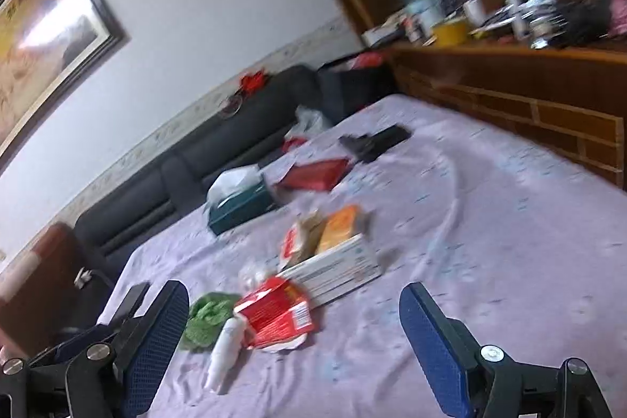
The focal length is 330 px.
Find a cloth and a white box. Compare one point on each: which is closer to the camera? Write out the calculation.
Cloth: pixel (552, 265), depth ≈ 23.4 cm
White box: pixel (344, 267), depth ≈ 36.5 cm
Compare the depths: 23.4 < 36.5
Answer: cloth
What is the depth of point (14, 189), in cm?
182.5
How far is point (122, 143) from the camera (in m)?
1.84
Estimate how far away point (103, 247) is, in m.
1.83
